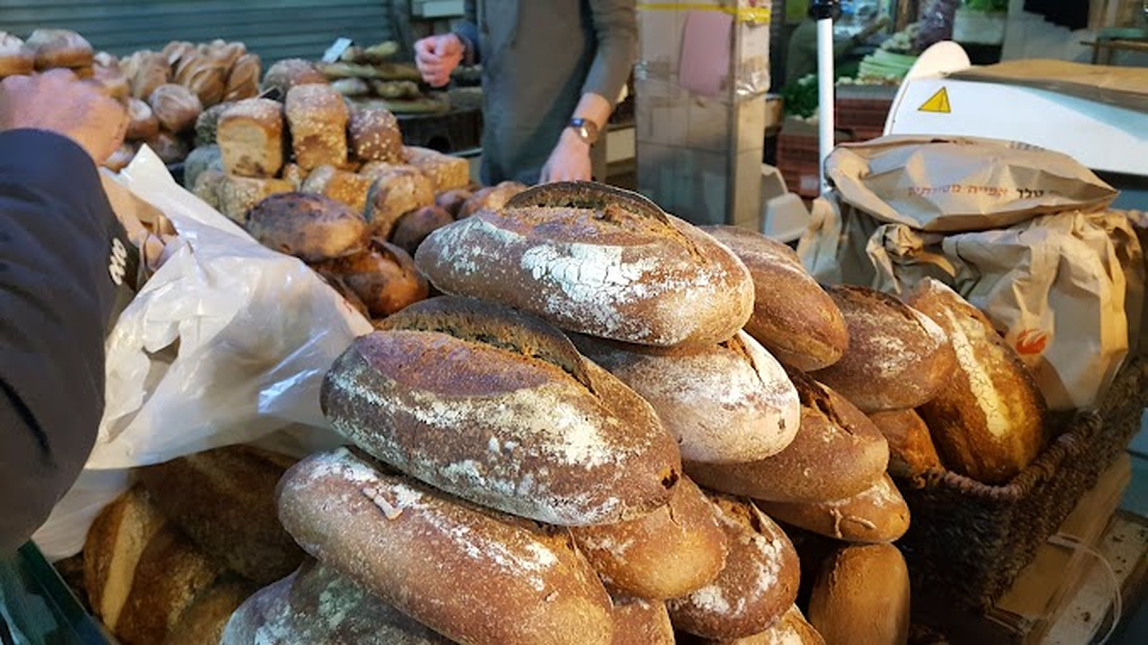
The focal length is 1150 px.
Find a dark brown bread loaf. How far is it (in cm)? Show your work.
Location: (501, 416)
Opposite edges: (338, 358), (675, 477)
Apparent size = √((675 - 338)² + (477 - 358)²) = 357 px
True size ≈ 28.0 cm
Depth = focal length · true size / apparent size = 1150 · 28.0 / 357 = 90.2 cm
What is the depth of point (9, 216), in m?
1.01
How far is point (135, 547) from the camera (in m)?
1.23
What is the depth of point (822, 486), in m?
1.10
